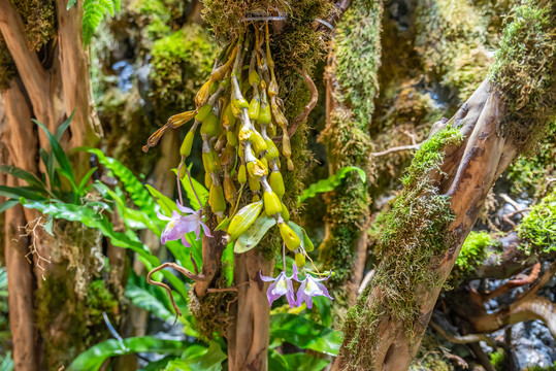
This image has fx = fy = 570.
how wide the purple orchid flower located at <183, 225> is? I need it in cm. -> 5.8 cm.
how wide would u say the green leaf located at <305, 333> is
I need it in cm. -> 5.4 cm.
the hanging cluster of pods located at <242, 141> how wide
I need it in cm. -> 19.1 cm.
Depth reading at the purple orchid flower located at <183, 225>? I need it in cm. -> 73.7 cm.
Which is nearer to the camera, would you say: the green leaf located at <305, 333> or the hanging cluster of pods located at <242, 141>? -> The hanging cluster of pods.
